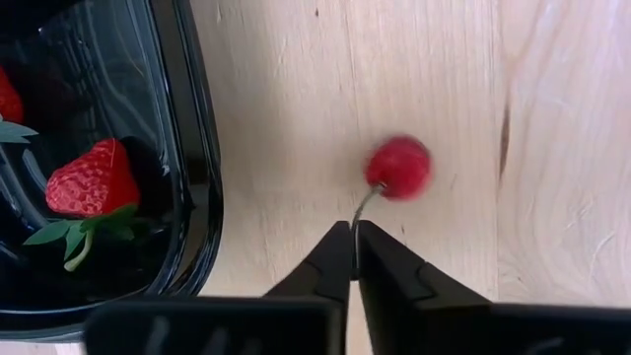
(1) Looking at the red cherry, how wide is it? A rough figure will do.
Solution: 2 cm
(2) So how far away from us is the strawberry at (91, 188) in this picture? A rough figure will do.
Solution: 12 cm
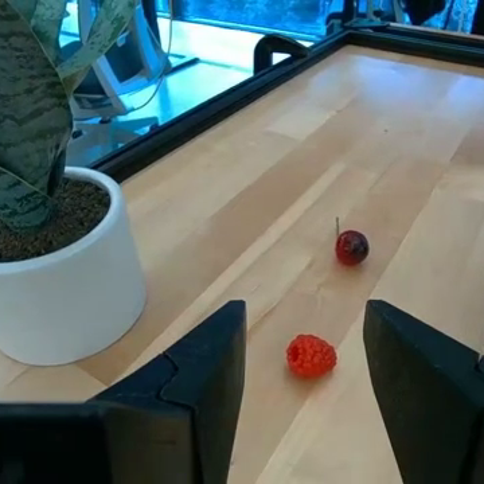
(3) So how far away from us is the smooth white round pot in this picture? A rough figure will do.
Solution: 21 cm
